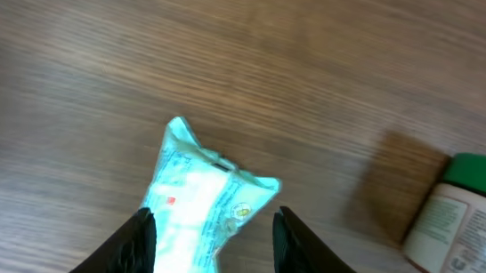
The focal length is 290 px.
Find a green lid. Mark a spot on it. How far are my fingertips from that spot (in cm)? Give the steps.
Where the fingertips would meet: at (213, 222), depth ≈ 9.5 cm
Green lid: at (473, 170), depth ≈ 18.4 cm
Forward = object depth - fingertip depth = 18.4 - 9.5 = 8.9 cm
Right of the fingertips ≈ 16.6 cm
Down from the fingertips ≈ -0.2 cm
Distance = √(forward² + right² + down²) = √(8.9² + 16.6² + (-0.2)²) = 18.8 cm
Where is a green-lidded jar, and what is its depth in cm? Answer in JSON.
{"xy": [451, 248], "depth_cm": 17.3}
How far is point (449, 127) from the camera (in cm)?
21.7
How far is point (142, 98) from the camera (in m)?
0.192
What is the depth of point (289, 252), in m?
0.076
